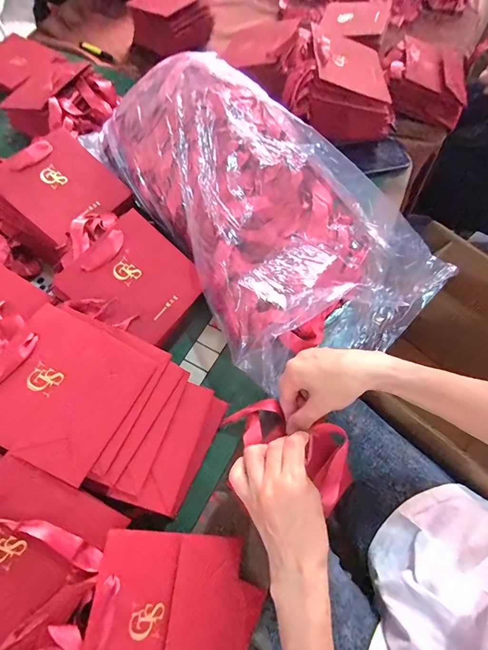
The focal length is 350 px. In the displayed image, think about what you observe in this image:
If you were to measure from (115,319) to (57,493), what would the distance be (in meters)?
0.19

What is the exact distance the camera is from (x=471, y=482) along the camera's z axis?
0.51 meters

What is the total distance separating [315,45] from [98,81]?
0.38 metres

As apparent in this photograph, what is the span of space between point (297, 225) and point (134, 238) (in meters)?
0.22

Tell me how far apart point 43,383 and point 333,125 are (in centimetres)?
59.6

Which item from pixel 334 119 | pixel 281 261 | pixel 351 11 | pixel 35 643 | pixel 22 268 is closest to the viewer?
pixel 35 643

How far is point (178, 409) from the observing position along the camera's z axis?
38.9 cm

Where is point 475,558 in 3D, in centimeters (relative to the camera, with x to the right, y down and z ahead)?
(28.3, 28.6, 42.4)

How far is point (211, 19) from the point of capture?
761 millimetres

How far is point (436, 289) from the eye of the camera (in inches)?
19.41

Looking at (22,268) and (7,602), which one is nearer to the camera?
(7,602)

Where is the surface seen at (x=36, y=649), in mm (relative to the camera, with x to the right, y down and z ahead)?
(-181, 283, 302)

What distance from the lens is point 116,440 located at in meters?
0.36

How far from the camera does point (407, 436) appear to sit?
0.54 meters

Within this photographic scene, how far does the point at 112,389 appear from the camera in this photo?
0.37 meters

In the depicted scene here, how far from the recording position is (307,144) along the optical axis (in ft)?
1.53

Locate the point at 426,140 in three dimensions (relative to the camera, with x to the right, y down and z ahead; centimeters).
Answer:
(33.9, -34.2, 64.3)

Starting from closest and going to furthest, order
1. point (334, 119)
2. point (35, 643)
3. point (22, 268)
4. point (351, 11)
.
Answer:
1. point (35, 643)
2. point (22, 268)
3. point (334, 119)
4. point (351, 11)

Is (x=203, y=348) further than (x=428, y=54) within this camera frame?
No

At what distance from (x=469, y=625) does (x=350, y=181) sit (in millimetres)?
521

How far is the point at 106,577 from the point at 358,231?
0.50 m

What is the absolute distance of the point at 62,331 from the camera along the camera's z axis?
1.216ft
